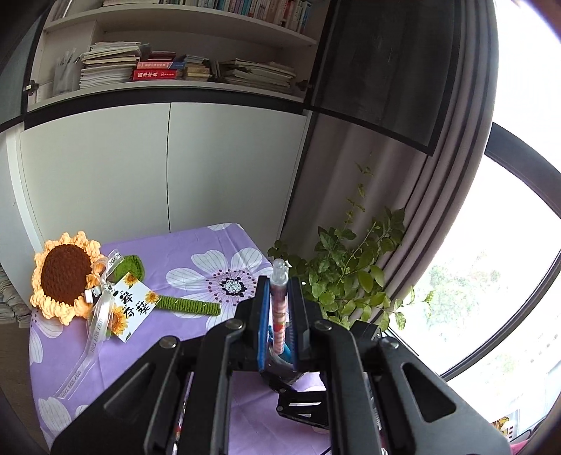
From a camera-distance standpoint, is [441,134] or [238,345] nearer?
[238,345]

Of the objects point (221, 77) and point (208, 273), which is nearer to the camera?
point (208, 273)

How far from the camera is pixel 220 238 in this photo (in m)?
0.528

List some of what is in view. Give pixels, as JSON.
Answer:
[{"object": "pink checkered pen", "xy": [279, 308]}]

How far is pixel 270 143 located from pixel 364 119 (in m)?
0.352

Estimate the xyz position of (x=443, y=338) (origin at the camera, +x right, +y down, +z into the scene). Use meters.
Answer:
(0.788, 0.538, 0.722)

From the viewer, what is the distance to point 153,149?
52.3 cm

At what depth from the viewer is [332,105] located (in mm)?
678

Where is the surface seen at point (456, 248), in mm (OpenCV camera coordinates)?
(647, 73, 602)

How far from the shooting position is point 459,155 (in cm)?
43.5

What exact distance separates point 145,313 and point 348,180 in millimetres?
762

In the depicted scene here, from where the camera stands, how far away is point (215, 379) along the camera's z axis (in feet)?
0.159

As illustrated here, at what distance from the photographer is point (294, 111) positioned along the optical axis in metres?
0.750

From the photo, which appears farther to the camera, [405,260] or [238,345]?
[405,260]

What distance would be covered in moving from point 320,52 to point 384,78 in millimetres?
289

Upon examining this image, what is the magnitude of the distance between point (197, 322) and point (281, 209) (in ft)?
2.411

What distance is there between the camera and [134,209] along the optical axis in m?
0.584

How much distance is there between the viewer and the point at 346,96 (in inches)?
24.60
